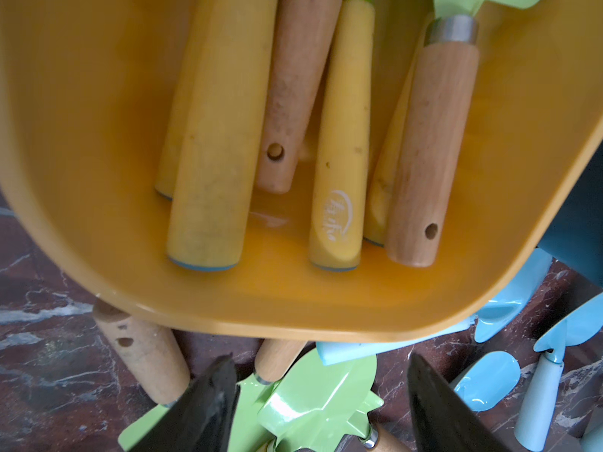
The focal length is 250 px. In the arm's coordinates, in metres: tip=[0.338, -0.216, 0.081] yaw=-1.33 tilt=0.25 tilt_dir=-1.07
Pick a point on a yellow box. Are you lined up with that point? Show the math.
Yellow box: at (73, 64)
Going straight down, the gripper lands at: (294, 269)
Gap right in the image ≈ -0.057 m
Gap up in the image ≈ 0.094 m
Image right, in the arm's axes = (cos(yaw), sin(yaw)) = (cos(-1.33), sin(-1.33)) = (0.238, -0.971)
Image up, in the arm's axes = (-sin(yaw), cos(yaw)) = (0.971, 0.238)
Move = gap right * image right + gap up * image up = -0.057 * (0.238, -0.971) + 0.094 * (0.971, 0.238) = (0.078, 0.078) m
New position = tip + move = (0.338, -0.216) + (0.078, 0.078) = (0.416, -0.138) m
Length of the move = sqrt(0.078^2 + 0.078^2) = 0.110 m
Lined up (within 0.02 m)? 0.110 >= 0.02, so no
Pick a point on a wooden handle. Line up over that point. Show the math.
Wooden handle: at (143, 342)
Going straight down, the gripper lands at: (294, 269)
Gap right in the image ≈ -0.074 m
Gap up in the image ≈ -0.010 m
Image right, in the arm's axes = (cos(yaw), sin(yaw)) = (cos(-1.33), sin(-1.33)) = (0.238, -0.971)
Image up, in the arm's axes = (-sin(yaw), cos(yaw)) = (0.971, 0.238)
Move = gap right * image right + gap up * image up = -0.074 * (0.238, -0.971) + (-0.010) * (0.971, 0.238) = (-0.027, 0.069) m
New position = tip + move = (0.338, -0.216) + (-0.027, 0.069) = (0.311, -0.147) m
Length of the move = sqrt((-0.027)^2 + 0.069^2) = 0.074 m
Lined up before the move (within 0.02 m)? 0.074 >= 0.02, so no
